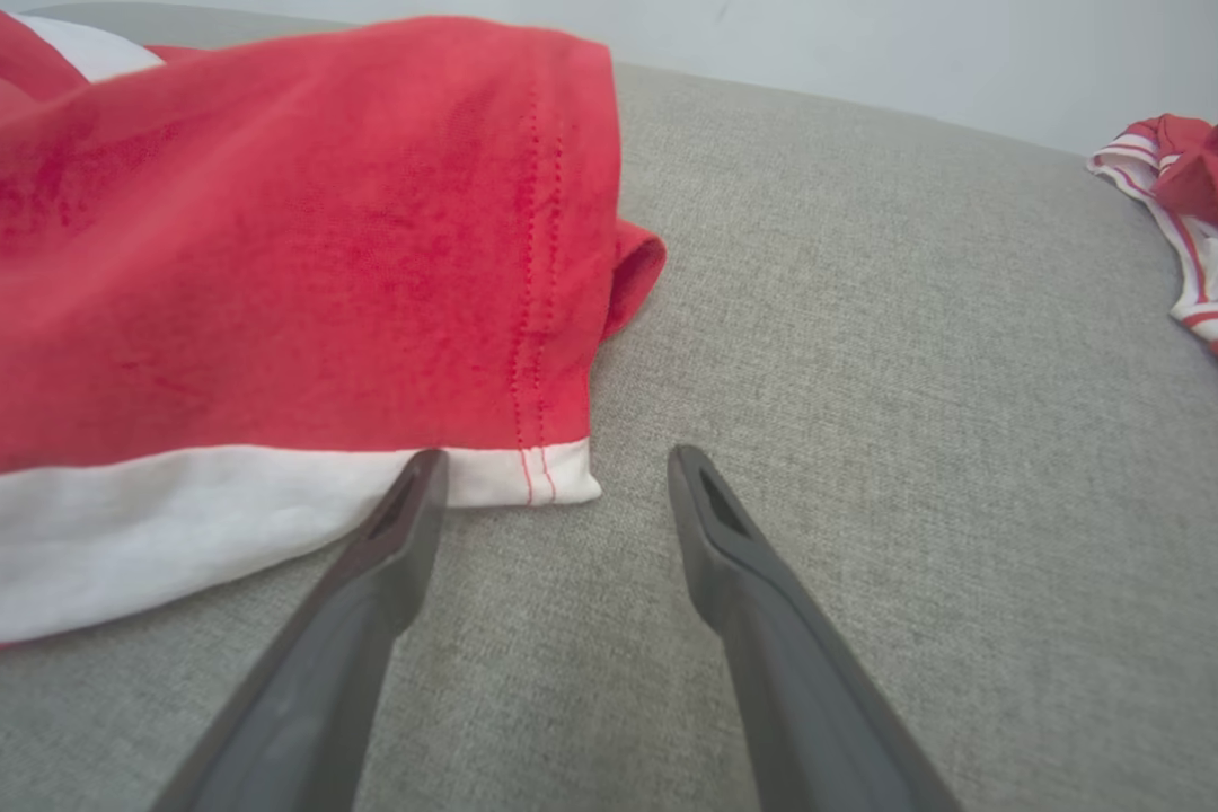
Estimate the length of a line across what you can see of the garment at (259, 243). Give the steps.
True size ≈ 10.8 cm
Edge pixels: (259, 43), (259, 568)
Size in the image = 568 - 43 = 525 px
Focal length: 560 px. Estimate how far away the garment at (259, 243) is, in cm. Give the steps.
Depth = focal length * true size / size in the image = 560 * 10.8 / 525 = 11.5 cm
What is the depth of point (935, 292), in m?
0.177
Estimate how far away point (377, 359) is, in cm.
11.4
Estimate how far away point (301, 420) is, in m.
0.114
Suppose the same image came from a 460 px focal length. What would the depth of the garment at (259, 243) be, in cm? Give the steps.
Depth = focal length * true size / size in the image = 460 * 10.8 / 525 = 9.5 cm
